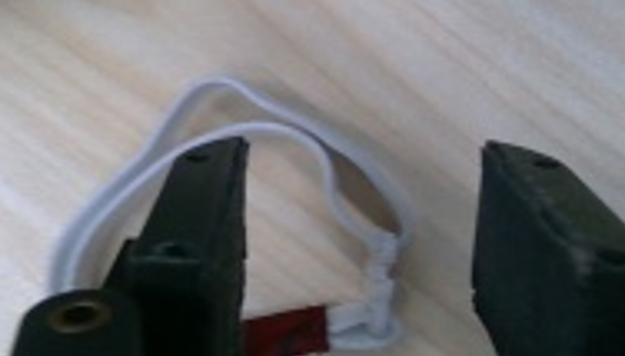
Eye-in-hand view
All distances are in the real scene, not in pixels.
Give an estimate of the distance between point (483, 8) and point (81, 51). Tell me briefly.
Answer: The Euclidean distance from point (483, 8) to point (81, 51) measures 8.1 cm.
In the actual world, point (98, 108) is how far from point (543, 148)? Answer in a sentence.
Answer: Taking depth into account, point (98, 108) and point (543, 148) are 8.8 cm apart.
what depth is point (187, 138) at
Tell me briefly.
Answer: The distance from the camera to point (187, 138) is 14.4 cm.
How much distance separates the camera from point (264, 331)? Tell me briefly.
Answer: Point (264, 331) appears at a camera distance of 13.6 cm.
